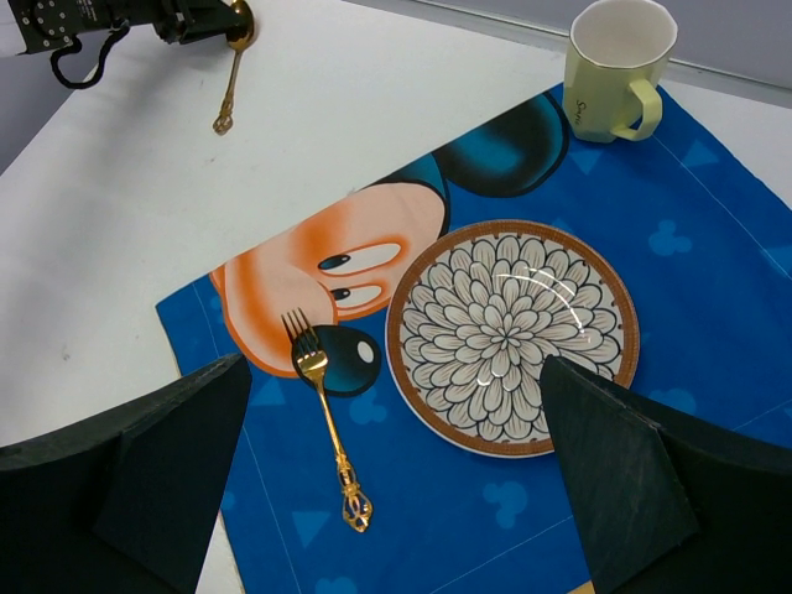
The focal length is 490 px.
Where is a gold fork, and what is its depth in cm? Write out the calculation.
Pixel: (312, 358)
Opposite edges: (296, 311), (364, 530)
Apparent size = sqrt((364 - 296)^2 + (530 - 311)^2) = 229 px
Physical size: about 20.9 cm
Depth = focal length * physical size / apparent size = 490 * 20.9 / 229 = 44.7 cm
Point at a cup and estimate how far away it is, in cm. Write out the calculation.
Pixel: (623, 40)
Opposite edges: (565, 63), (660, 76)
Apparent size = sqrt((660 - 565)^2 + (76 - 63)^2) = 96 px
Physical size: about 7.7 cm
Depth = focal length * physical size / apparent size = 490 * 7.7 / 96 = 39.3 cm
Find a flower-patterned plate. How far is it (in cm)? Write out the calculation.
Pixel: (507, 293)
Opposite edges: (416, 412), (600, 255)
Apparent size = sqrt((600 - 416)^2 + (412 - 255)^2) = 242 px
Physical size: about 20.3 cm
Depth = focal length * physical size / apparent size = 490 * 20.3 / 242 = 41.1 cm
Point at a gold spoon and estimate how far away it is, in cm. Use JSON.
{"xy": [240, 40], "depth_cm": 64.4}
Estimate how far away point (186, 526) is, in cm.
10.6
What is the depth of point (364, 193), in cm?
52.1
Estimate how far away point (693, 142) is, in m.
0.466
